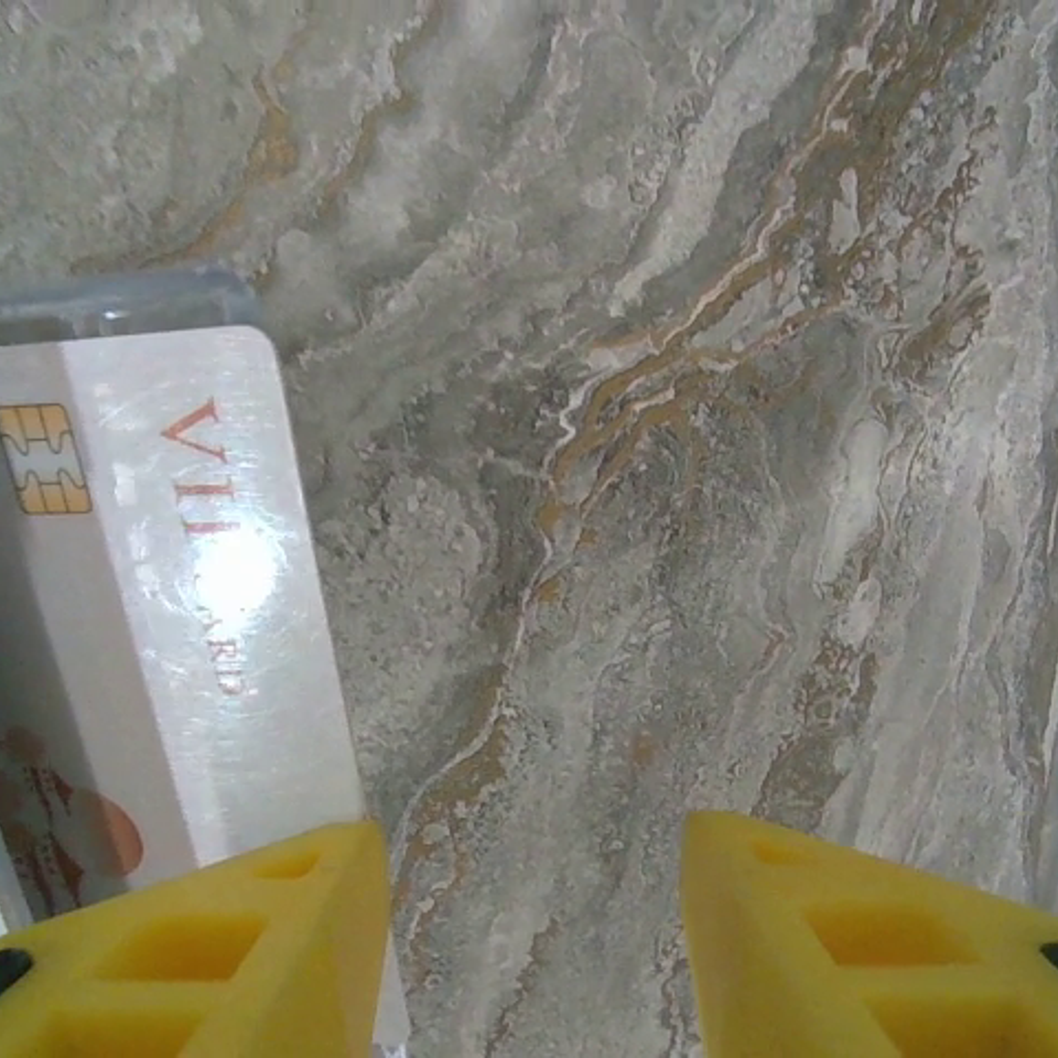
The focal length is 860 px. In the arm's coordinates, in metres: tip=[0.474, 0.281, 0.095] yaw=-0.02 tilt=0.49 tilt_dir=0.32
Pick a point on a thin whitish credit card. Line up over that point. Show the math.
Thin whitish credit card: pixel (98, 490)
Going straight down, the gripper lands at: (348, 629)
Error right in the picture ≈ -0.036 m
Error up in the picture ≈ 0.042 m
Picture right, in the arm's axes = (cos(yaw), sin(yaw)) = (cos(-0.02), sin(-0.02)) = (1.000, -0.020)
Picture up, in the arm's axes = (-sin(yaw), cos(yaw)) = (0.020, 1.000)
Move = error right × picture right + error up × picture up = -0.036 × (1.000, -0.020) + 0.042 × (0.020, 1.000) = (-0.035, 0.043) m
Target = tip + move = (0.474, 0.281) + (-0.035, 0.043) = (0.439, 0.324) m
Length of the move = √((-0.035)² + 0.043²) = 0.055 m
Lined up to begin with (within 0.02 m)? 0.055 ≥ 0.02, so no
